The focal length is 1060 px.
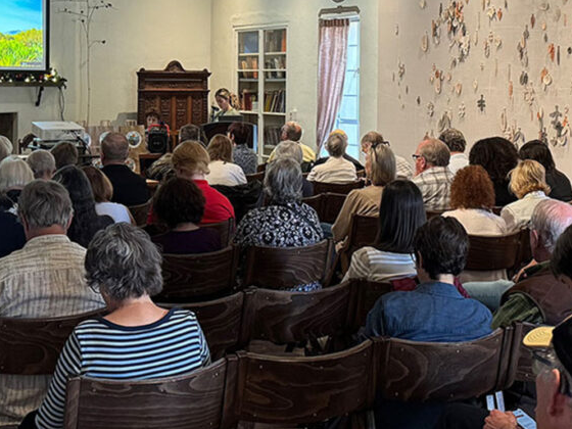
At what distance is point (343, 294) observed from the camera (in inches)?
161

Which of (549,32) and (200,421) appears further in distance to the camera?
(549,32)

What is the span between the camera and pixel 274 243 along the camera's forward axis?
5118 millimetres

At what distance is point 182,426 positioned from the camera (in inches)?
106

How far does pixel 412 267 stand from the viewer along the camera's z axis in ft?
14.7

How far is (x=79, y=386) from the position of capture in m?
2.57

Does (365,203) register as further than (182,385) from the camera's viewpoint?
Yes

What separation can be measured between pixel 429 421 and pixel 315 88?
1100 centimetres

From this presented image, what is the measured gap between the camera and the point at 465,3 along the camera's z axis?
10.5m

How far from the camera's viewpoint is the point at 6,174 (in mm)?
5631

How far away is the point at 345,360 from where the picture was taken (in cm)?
287

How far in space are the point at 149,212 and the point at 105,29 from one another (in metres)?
9.85

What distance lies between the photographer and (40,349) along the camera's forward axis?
3388 mm

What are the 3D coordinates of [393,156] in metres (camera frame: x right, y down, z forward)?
(0.64, -0.34, 6.29)

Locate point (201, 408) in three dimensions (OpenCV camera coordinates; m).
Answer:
(-0.21, 0.49, 2.72)

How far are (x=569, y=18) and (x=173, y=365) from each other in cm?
706

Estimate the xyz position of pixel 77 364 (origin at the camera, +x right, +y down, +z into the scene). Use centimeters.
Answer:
(-55, 40, 284)

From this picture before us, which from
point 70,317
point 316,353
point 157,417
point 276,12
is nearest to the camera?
point 157,417

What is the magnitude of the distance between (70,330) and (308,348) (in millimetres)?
2117

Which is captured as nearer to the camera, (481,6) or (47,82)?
(481,6)

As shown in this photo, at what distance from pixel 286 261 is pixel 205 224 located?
878 millimetres

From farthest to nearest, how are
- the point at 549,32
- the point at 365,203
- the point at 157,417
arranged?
the point at 549,32 > the point at 365,203 > the point at 157,417

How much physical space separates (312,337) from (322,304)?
0.68 ft
